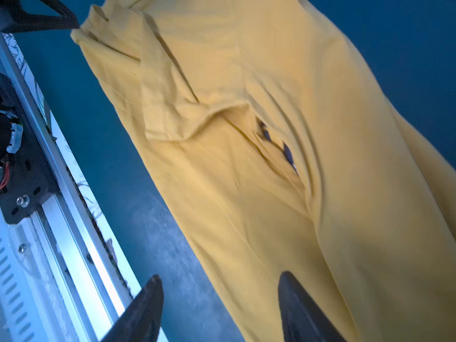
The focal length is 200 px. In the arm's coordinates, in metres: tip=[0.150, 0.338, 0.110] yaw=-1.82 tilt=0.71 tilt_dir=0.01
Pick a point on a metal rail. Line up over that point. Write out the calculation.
Metal rail: pixel (50, 221)
Spot straight below the gripper: (235, 255)
Error right in the picture ~ -0.214 m
Error up in the picture ~ 0.028 m
Picture right, in the arm's axes = (cos(yaw), sin(yaw)) = (cos(-1.82), sin(-1.82)) = (-0.247, -0.969)
Picture up, in the arm's axes = (-sin(yaw), cos(yaw)) = (0.969, -0.247)
Move = error right * picture right + error up * picture up = -0.214 * (-0.247, -0.969) + 0.028 * (0.969, -0.247) = (0.080, 0.200) m
Goal = tip + move = (0.150, 0.338) + (0.080, 0.200) = (0.230, 0.538) m
Distance to move = sqrt(0.080**2 + 0.200**2) = 0.215 m
Lined up before moving (within 0.02 m)? 0.215 >= 0.02, so no
